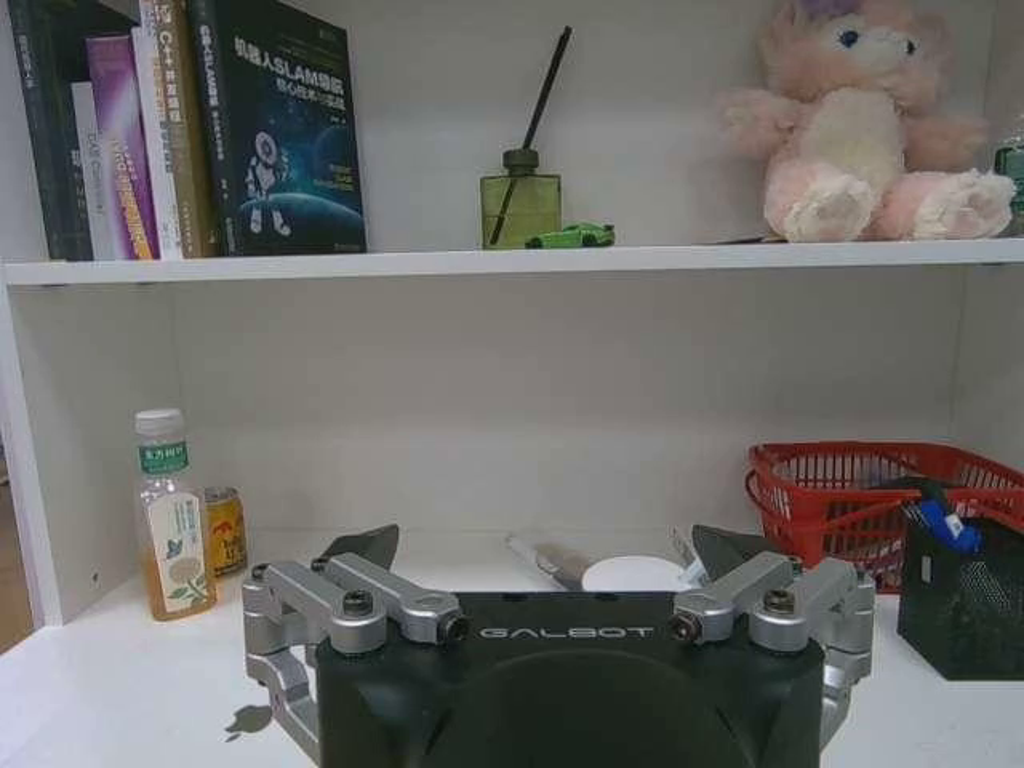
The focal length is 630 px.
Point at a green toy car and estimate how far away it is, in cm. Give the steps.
Location: (572, 236)
Edge pixels: (531, 237), (613, 234)
Apparent size = √((613 − 531)² + (237 − 234)²) = 82 px
Actual size ≈ 7.2 cm
Distance = focal length × actual size / apparent size = 630 × 7.2 / 82 = 55.3 cm
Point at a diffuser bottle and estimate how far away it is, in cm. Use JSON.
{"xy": [520, 199], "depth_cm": 70.0}
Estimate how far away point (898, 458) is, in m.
0.76
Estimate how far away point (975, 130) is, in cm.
59.0
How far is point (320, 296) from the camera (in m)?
0.78
